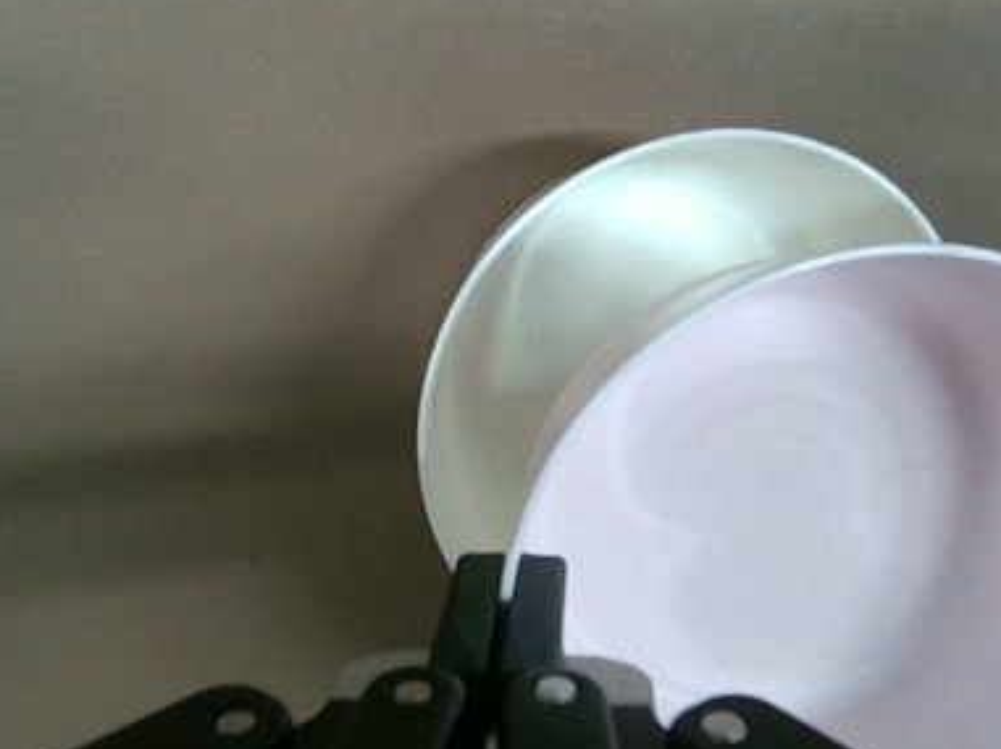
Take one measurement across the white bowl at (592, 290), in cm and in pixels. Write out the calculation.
Physical span ~ 11.1 cm
Edges: (418, 445), (834, 149)
Span in pixels = sqrt((834 - 418)**2 + (445 - 149)**2) = 511 px
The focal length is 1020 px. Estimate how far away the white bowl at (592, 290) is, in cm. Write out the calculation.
Distance = focal length * physical span / span in pixels = 1020 * 11.1 / 511 = 22.2 cm
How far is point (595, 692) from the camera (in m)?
0.121
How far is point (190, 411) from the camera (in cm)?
22.4
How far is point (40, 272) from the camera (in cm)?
21.0
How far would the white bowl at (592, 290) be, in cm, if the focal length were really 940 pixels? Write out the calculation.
Distance = focal length * physical span / span in pixels = 940 * 11.1 / 511 = 20.4 cm
